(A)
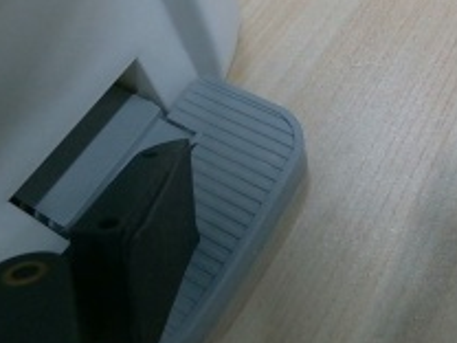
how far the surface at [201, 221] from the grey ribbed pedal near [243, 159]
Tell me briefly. Just about 0.7 inches.
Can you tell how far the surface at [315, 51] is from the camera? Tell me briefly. 5.7 inches.
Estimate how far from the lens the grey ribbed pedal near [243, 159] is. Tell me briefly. Close to 4.2 inches.
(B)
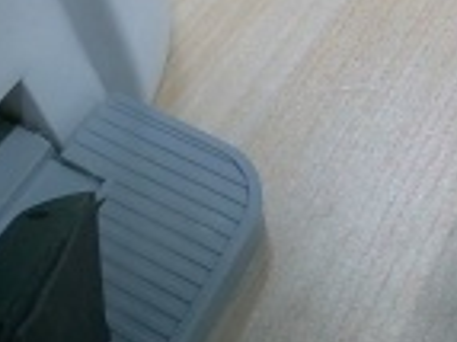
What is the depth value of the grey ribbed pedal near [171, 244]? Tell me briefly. About 4.6 inches.
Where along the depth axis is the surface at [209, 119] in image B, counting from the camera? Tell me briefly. Maybe 5.8 inches.
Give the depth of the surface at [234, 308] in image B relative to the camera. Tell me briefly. 4.8 inches from the camera.
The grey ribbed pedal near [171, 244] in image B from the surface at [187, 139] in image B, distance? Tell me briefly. I'd say 0.8 inches.
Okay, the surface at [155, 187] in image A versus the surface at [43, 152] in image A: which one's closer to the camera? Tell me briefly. The surface at [155, 187] in image A is closer.
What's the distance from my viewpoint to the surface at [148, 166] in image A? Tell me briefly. Estimated at 3.4 inches.
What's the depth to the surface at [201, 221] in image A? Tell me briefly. About 4.0 inches.
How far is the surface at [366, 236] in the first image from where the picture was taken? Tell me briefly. The depth is 4.5 inches.
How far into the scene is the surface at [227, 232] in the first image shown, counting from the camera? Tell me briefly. That's 4.2 inches.
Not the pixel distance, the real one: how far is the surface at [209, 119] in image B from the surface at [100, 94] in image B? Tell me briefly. That's roughly 1.0 inches.
